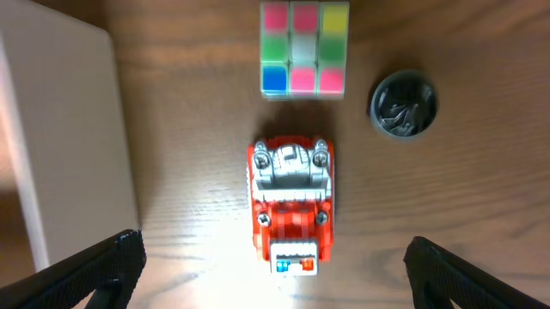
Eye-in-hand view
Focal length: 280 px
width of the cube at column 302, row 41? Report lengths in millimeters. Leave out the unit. 16
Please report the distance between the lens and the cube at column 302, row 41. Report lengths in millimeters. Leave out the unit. 175
